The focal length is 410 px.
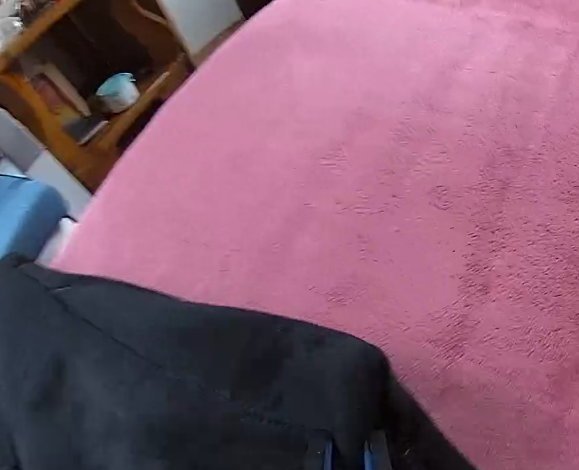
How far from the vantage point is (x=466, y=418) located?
0.13 m

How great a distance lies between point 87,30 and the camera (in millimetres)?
1225

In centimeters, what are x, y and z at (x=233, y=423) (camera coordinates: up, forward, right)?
(-7.2, 14.5, -2.3)

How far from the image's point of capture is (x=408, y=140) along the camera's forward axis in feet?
0.70

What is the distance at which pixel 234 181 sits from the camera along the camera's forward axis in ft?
0.79

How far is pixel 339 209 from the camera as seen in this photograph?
200 mm

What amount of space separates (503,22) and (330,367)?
11.90 inches

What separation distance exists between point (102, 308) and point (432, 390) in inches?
6.97

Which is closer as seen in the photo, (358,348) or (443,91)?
(358,348)

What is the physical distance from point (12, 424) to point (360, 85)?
314 millimetres

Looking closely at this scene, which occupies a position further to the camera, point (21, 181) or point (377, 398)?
point (21, 181)

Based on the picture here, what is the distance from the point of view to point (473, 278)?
6.14 inches

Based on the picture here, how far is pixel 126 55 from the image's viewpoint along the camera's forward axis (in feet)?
4.06

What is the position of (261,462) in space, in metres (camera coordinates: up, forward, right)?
(-0.083, 0.134, -0.012)

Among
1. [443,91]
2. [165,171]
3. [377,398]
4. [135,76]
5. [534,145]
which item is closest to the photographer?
[377,398]

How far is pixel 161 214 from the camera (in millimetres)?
250

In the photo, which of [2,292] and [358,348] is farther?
[2,292]

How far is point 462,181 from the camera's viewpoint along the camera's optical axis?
0.19m

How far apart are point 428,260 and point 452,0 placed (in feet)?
0.92

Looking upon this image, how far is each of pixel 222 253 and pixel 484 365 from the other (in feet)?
0.45

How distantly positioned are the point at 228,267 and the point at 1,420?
19.3 centimetres

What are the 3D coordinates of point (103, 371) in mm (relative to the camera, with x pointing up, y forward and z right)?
(-64, 187, -98)

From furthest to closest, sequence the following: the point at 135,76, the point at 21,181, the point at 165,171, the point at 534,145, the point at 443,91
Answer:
1. the point at 135,76
2. the point at 21,181
3. the point at 165,171
4. the point at 443,91
5. the point at 534,145
